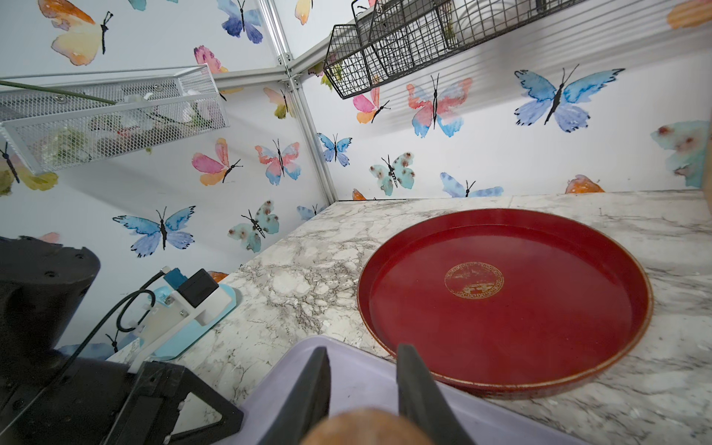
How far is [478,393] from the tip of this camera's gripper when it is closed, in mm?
170

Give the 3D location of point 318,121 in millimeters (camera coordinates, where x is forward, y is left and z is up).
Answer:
(790, 125, 295)

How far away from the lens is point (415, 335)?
27.9 centimetres

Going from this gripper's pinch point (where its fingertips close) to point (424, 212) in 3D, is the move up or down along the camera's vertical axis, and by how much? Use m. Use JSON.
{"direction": "up", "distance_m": 0.069}

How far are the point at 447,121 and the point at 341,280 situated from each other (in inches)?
15.73

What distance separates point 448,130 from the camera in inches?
22.01

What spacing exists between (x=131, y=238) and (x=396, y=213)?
1.871ft

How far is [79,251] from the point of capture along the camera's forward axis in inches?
6.45

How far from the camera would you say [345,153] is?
77.5 centimetres

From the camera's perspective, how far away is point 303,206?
81.7cm

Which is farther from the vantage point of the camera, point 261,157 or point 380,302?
point 261,157

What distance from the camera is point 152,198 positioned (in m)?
0.54

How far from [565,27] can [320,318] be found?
0.56 metres

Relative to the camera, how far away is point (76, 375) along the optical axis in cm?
16.8

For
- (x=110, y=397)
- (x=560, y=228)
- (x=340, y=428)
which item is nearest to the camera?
(x=340, y=428)

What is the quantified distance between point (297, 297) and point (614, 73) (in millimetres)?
588

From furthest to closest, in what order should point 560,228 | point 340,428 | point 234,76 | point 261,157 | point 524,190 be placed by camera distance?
1. point 261,157
2. point 234,76
3. point 524,190
4. point 560,228
5. point 340,428

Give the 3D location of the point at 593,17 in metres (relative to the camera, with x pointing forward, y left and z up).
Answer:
(0.367, -0.348, 0.280)

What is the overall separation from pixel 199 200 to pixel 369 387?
57.1cm

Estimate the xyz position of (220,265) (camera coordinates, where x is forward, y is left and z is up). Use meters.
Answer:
(0.638, 0.352, -0.107)

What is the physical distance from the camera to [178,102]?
411mm

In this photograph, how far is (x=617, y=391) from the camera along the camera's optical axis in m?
0.18

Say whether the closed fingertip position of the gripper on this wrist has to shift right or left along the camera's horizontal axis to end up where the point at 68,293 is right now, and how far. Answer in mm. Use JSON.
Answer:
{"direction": "left", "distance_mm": 164}

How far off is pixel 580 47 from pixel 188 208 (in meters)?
0.81

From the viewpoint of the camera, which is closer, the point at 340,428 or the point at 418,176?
the point at 340,428

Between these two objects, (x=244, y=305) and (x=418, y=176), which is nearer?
(x=244, y=305)

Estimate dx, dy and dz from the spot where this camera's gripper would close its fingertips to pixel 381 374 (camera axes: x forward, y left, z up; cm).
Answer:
(15.5, -2.3, -9.3)
